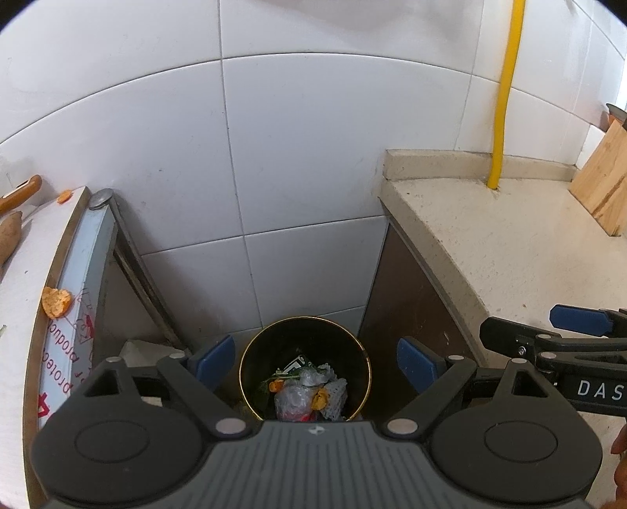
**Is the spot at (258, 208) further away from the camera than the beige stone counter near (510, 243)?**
Yep.

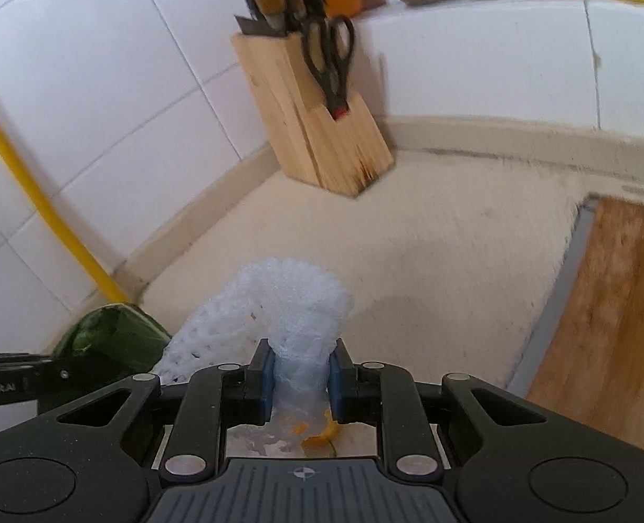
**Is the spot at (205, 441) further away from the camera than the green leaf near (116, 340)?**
Nope.

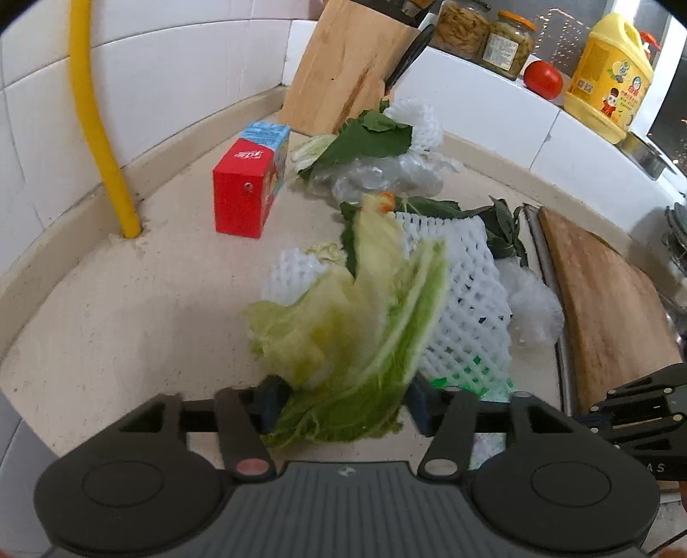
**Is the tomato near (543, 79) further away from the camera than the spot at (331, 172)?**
Yep.

